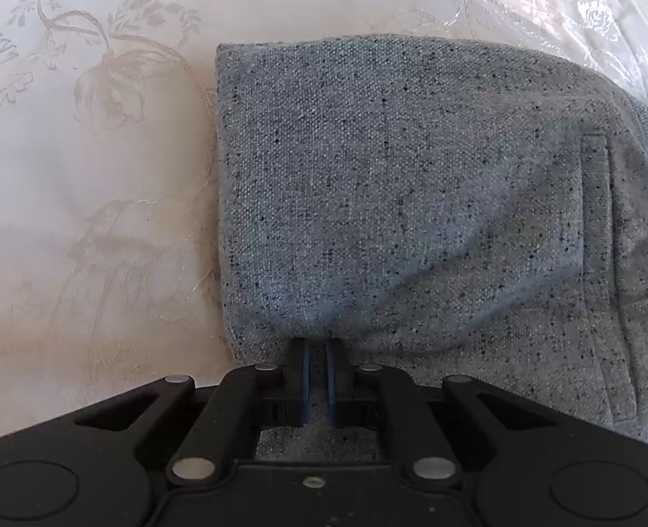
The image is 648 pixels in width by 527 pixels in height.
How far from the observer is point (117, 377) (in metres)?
0.136

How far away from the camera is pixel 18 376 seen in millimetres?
129

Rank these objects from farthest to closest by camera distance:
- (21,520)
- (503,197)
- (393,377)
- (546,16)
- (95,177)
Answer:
(546,16), (95,177), (503,197), (393,377), (21,520)

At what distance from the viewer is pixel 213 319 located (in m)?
0.144

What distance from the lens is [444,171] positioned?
129 millimetres

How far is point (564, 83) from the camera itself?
12.9 centimetres

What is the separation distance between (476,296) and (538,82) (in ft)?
0.288

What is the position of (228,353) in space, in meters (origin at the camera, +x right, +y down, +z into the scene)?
(-0.035, 0.033, 0.141)

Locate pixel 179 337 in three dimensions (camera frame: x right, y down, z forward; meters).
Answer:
(-0.054, 0.028, 0.142)

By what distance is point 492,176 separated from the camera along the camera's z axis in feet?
0.422

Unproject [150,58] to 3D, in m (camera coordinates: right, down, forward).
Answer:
(-0.086, -0.101, 0.167)

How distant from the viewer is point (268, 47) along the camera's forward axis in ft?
0.456

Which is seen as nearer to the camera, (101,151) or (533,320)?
(533,320)

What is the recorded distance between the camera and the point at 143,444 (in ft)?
0.209

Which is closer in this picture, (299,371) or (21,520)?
(21,520)

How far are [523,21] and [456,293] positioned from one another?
0.642 ft

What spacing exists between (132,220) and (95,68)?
9.2 cm

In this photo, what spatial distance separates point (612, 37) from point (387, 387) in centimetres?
31.4

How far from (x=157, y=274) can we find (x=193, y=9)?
14.5 cm

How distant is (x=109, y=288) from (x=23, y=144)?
9.4cm

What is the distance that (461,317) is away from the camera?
133 mm

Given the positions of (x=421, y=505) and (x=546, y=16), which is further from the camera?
(x=546, y=16)

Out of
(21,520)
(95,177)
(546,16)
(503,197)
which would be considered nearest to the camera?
(21,520)
